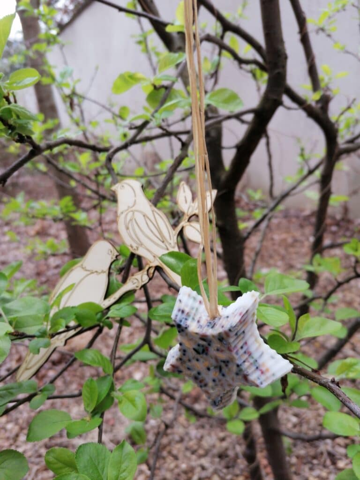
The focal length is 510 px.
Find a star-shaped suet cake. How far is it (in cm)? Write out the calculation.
Pixel: (222, 348)
Edges: (173, 309), (268, 383)
Span in the image = sqrt((268 - 173)^2 + (383 - 309)^2) = 120 px
True span: about 7.5 cm
Depth = focal length * true span / span in the image = 510 * 7.5 / 120 = 31.9 cm
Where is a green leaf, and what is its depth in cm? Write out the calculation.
Pixel: (316, 326)
Edges: (297, 327), (341, 325)
Span in the image = sqrt((341 - 297)^2 + (327 - 325)^2) = 44 px
True span: about 3.3 cm
Depth = focal length * true span / span in the image = 510 * 3.3 / 44 = 38.2 cm
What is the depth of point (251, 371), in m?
0.32
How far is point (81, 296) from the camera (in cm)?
43.4
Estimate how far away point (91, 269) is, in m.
0.45
